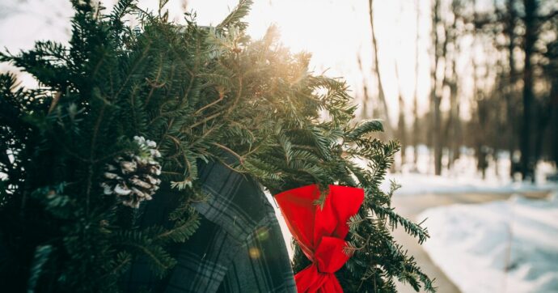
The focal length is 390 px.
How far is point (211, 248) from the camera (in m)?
0.462
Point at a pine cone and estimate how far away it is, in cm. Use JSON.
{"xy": [133, 174], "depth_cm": 41.5}
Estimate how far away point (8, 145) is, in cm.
42.2
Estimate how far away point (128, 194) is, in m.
0.414
